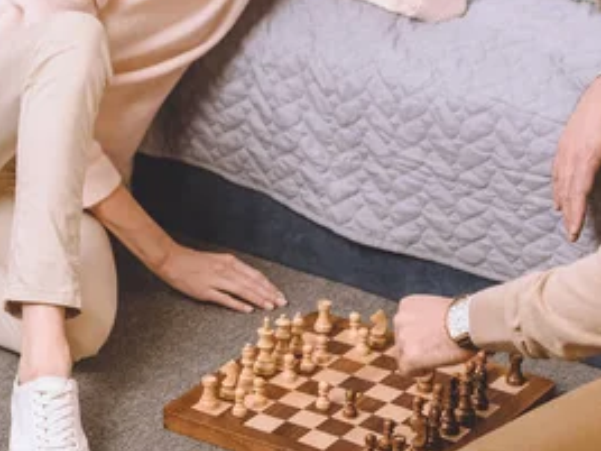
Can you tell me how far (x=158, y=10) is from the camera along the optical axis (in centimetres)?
209

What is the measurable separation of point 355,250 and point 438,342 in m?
0.64

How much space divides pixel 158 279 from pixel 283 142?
10.8 inches

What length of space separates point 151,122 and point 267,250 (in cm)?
24

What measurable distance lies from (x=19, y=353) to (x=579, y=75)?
2.48ft

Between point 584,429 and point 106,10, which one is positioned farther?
point 106,10

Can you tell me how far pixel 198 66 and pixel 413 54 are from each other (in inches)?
12.9

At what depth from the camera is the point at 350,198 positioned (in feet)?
7.02

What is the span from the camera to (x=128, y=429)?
6.29ft

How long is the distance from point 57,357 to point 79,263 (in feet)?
0.40

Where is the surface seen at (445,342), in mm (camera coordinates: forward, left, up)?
(1559, -133, -108)

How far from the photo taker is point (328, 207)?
2.17m

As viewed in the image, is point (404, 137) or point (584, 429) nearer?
point (584, 429)

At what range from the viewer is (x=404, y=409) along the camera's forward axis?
188 cm

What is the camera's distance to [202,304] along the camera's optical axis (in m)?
2.21

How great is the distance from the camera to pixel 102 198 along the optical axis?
209 cm

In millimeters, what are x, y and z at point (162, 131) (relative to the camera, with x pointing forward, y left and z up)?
(2315, 192, 132)

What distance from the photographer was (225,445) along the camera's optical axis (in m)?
1.87

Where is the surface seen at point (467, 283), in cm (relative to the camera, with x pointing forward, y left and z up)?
(208, -21, -7)

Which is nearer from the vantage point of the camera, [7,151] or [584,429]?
[584,429]

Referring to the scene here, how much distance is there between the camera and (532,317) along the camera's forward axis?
148 centimetres
